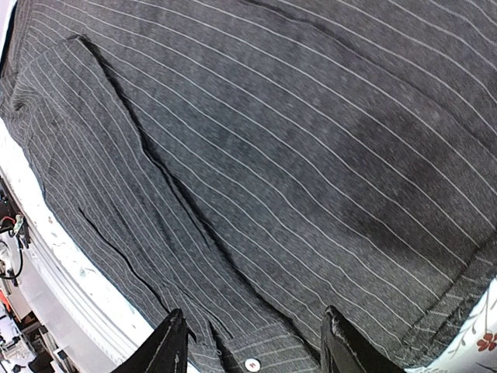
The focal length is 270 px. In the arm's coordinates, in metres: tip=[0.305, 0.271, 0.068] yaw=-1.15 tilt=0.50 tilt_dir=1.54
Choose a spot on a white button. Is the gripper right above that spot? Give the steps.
White button: at (252, 364)
Going straight down, the gripper lands at: (294, 260)
Offset right in the image ≈ -0.025 m
Offset up in the image ≈ -0.096 m
Image right, in the arm's axes = (cos(yaw), sin(yaw)) = (cos(-1.15), sin(-1.15)) = (0.408, -0.913)
Image up, in the arm's axes = (-sin(yaw), cos(yaw)) = (0.913, 0.408)
Move = offset right × image right + offset up × image up = -0.025 × (0.408, -0.913) + (-0.096) × (0.913, 0.408) = (-0.098, -0.016) m
Target = tip + move = (0.305, 0.271) + (-0.098, -0.016) = (0.207, 0.255) m
Length of the move = √((-0.098)² + (-0.016)²) = 0.099 m
Lined up (within 0.02 m)? 0.099 ≥ 0.02, so no
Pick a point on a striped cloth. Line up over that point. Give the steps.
Striped cloth: at (259, 163)
Going straight down, the gripper lands at: (294, 260)
Offset right in the image ≈ -0.019 m
Offset up in the image ≈ 0.052 m
Image right, in the arm's axes = (cos(yaw), sin(yaw)) = (cos(-1.15), sin(-1.15)) = (0.408, -0.913)
Image up, in the arm's axes = (-sin(yaw), cos(yaw)) = (0.913, 0.408)
Move = offset right × image right + offset up × image up = -0.019 × (0.408, -0.913) + 0.052 × (0.913, 0.408) = (0.040, 0.039) m
Target = tip + move = (0.305, 0.271) + (0.040, 0.039) = (0.345, 0.310) m
Length of the move = √(0.040² + 0.039²) = 0.056 m
Lined up before the move (within 0.02 m)? 0.056 ≥ 0.02, so no
